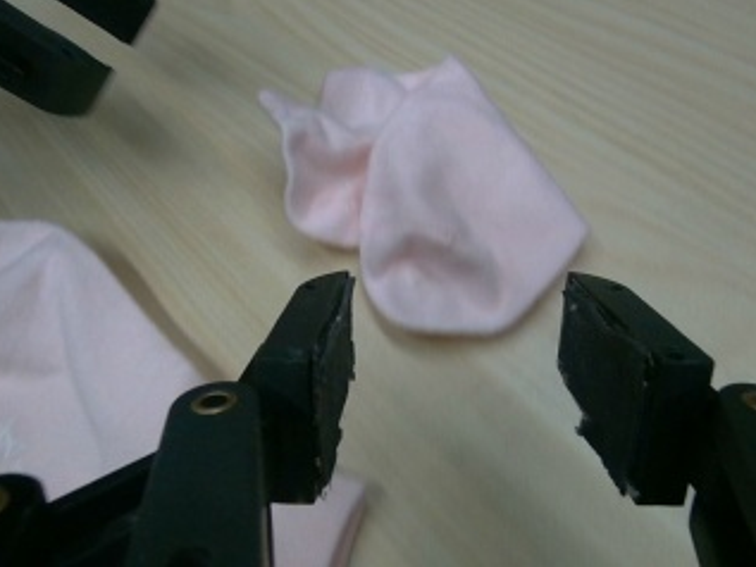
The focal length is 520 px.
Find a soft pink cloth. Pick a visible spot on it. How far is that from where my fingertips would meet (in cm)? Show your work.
Where the fingertips would meet: at (452, 311), depth ≈ 11.2 cm
Soft pink cloth: at (420, 187), depth ≈ 16.6 cm
Forward = object depth - fingertip depth = 16.6 - 11.2 = 5.4 cm
Right of the fingertips ≈ -0.6 cm
Down from the fingertips ≈ -3.7 cm
Total distance = √(forward² + right² + down²) = √(5.4² + (-0.6)² + (-3.7)²) = 6.6 cm
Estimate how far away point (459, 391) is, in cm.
15.8
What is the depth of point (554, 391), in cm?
15.7
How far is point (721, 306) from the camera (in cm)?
16.7
